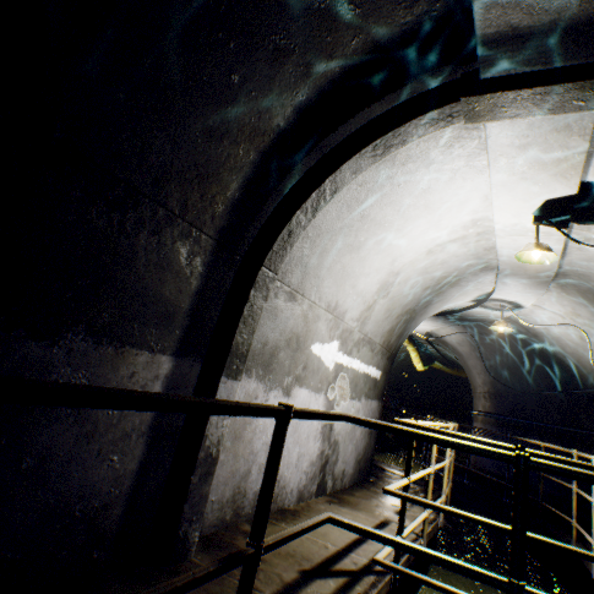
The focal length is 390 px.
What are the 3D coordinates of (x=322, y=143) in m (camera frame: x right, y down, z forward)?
(0.22, -1.29, 3.17)

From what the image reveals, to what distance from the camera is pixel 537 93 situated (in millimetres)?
2566

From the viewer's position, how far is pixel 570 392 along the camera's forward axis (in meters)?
8.37

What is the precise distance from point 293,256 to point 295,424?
2.02m

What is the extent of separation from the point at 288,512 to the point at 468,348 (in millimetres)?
8827

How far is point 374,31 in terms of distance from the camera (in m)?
2.47

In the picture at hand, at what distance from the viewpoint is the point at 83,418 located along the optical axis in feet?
8.04

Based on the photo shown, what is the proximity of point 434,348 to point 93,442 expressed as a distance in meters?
14.9

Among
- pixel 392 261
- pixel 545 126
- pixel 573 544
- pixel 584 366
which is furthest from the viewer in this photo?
pixel 584 366

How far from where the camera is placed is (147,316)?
271cm

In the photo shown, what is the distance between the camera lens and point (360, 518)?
4819 millimetres

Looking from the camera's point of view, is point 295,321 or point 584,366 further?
point 584,366

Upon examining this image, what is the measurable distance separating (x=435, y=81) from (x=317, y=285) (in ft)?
7.76

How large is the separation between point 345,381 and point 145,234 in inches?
157

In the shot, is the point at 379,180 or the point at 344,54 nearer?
the point at 344,54

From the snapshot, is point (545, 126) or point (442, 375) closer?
point (545, 126)

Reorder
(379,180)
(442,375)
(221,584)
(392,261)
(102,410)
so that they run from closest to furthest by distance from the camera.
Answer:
(102,410) < (221,584) < (379,180) < (392,261) < (442,375)

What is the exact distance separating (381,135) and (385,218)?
147cm

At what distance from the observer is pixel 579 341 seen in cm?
761

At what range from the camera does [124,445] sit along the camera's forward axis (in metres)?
2.72

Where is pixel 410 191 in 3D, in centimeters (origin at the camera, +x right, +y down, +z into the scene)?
(126, -117, 416)

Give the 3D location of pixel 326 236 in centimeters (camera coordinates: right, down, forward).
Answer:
(32, -64, 408)

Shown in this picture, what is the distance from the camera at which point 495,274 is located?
6.74 m
